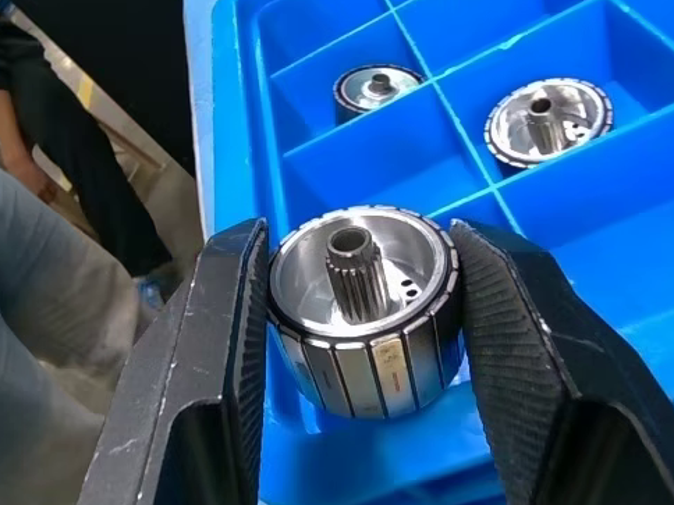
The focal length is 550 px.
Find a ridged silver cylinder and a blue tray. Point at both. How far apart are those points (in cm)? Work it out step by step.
Ridged silver cylinder: at (355, 273), depth ~ 8.5 cm
Blue tray: at (641, 212), depth ~ 14.5 cm
Offset across the image ~ 8.3 cm
Depth offset = 14.5 - 8.5 = 6.0 cm
Distance = sqrt(offset across the image**2 + depth offset**2) = sqrt(8.3**2 + 6.0**2) = 10.2 cm
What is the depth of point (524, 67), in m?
0.17
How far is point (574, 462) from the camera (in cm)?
6.2
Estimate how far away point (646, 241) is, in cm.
14.1
